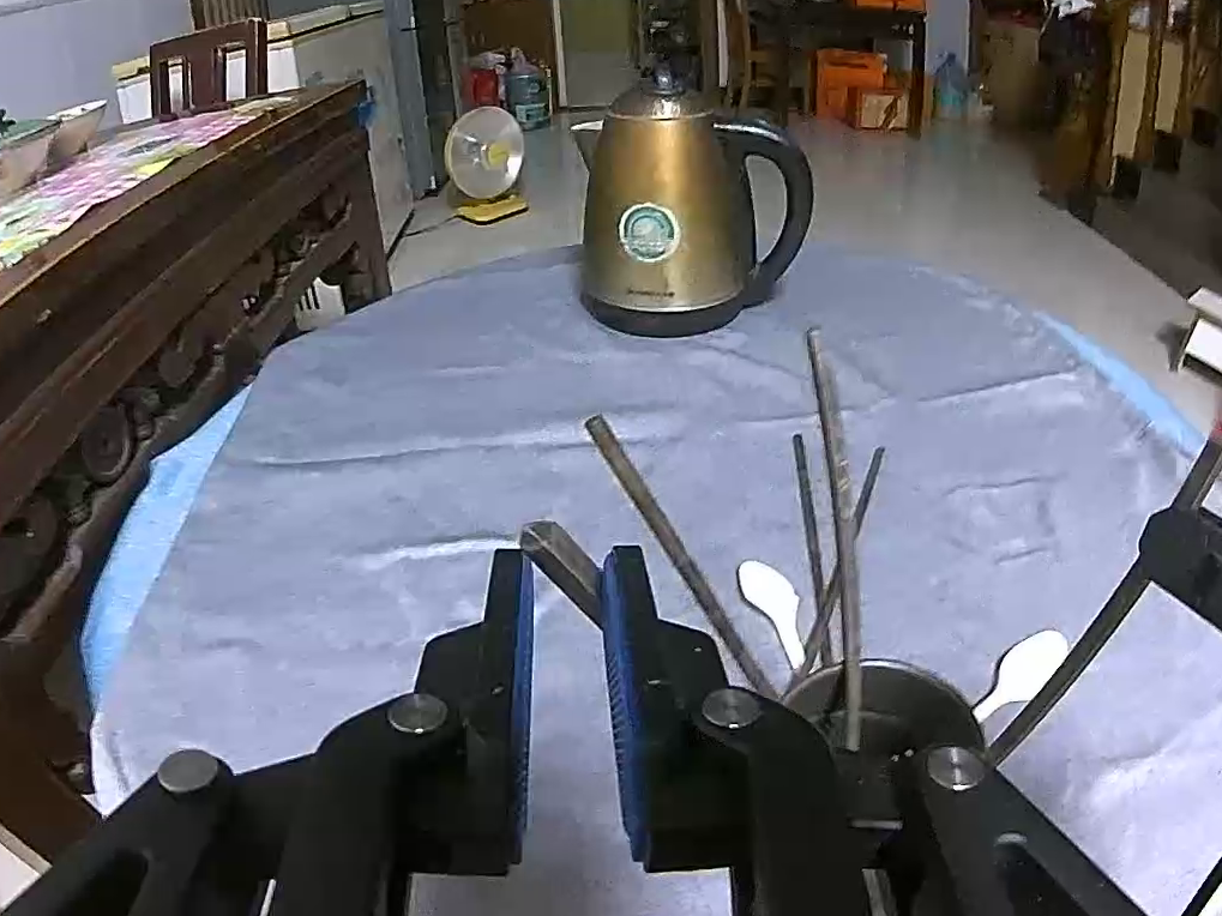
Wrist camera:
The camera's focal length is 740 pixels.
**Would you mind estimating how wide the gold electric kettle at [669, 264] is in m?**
0.206 m

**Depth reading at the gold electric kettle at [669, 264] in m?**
0.631 m

